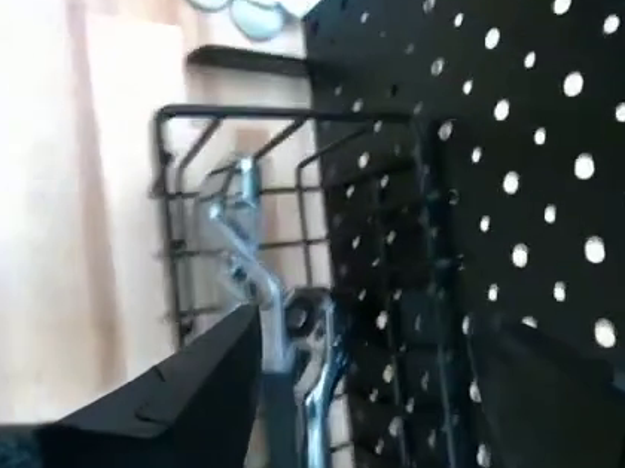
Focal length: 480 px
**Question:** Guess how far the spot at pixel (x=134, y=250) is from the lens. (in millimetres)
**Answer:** 216 mm

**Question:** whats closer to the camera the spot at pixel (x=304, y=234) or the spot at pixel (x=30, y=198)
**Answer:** The spot at pixel (x=30, y=198)

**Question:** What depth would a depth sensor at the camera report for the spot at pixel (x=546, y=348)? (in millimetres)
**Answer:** 80 mm

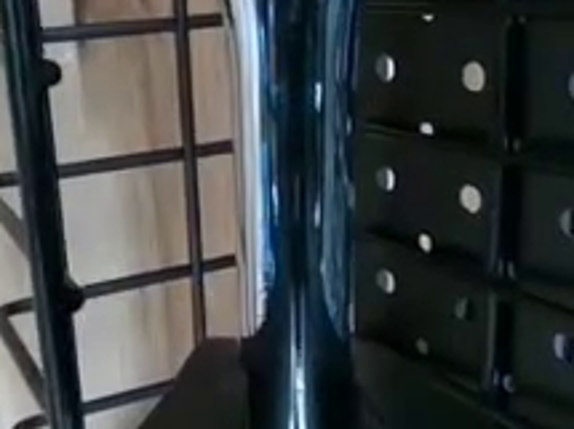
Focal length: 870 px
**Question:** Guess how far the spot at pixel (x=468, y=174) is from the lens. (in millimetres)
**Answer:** 190 mm

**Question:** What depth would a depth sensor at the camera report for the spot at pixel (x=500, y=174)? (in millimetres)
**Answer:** 184 mm

